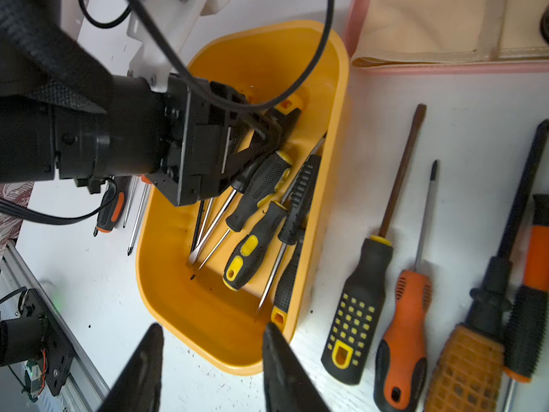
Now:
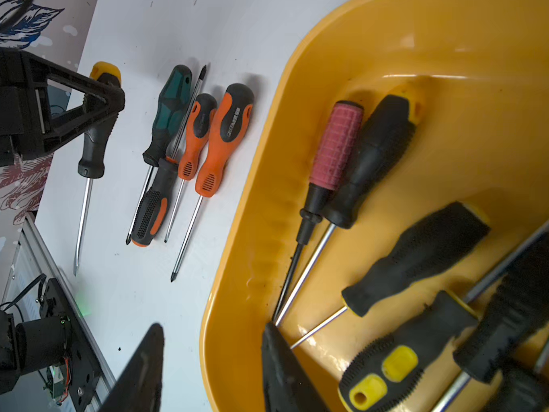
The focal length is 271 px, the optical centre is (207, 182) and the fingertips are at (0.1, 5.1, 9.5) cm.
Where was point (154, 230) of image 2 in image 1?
[114, 217]
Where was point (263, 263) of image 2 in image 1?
[184, 215]
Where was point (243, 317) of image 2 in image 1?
[169, 251]
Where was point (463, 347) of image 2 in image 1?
[282, 229]
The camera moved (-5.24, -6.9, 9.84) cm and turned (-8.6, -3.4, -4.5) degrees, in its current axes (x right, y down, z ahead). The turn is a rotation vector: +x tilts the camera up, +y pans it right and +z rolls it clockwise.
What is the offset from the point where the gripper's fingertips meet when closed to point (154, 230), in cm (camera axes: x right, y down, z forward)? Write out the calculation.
Same point in image 1: (114, 217)
Lens distortion: small
Corrected for the turn = (114, 217) rotated by (8.6, 3.4, 4.5) degrees = (131, 169)
Parallax in y = 169 - 230 = -61 px
Pixels from centre = 169 - 182 = -13 px
Depth = (focal length · move down - pixels from centre · move ahead) / parallax = (271 · (-6.9) - (-13) · 9.84) / (-61) = (-1869.9 - (-127.92)) / (-61) = -1741.98 / (-61) = 28.6 cm
Right of the camera ≈ -5.6 cm
Down from the camera ≈ 4.7 cm
From the fingertips = (right, down, depth) - fingertips = (-5.6, 4.7, 28.6) - (0.1, 5.1, 9.5) = (-5.7, -0.4, 19.1) cm
Between the fingers? no
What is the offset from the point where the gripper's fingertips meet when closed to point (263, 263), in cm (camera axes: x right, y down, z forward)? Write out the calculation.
Same point in image 1: (184, 215)
Lens distortion: small
Corrected for the turn = (184, 215) rotated by (8.6, 3.4, 4.5) degrees = (199, 173)
Parallax in y = 173 - 263 = -90 px
Pixels from centre = 173 - 182 = -9 px
Depth = (focal length · move down - pixels from centre · move ahead) / parallax = (271 · (-6.9) - (-9) · 9.84) / (-90) = (-1869.9 - (-88.56)) / (-90) = -1781.34 / (-90) = 19.8 cm
Right of the camera ≈ 4.1 cm
Down from the camera ≈ 5.6 cm
From the fingertips = (right, down, depth) - fingertips = (4.1, 5.6, 19.8) - (0.1, 5.1, 9.5) = (4.0, 0.5, 10.3) cm
Between the fingers? no
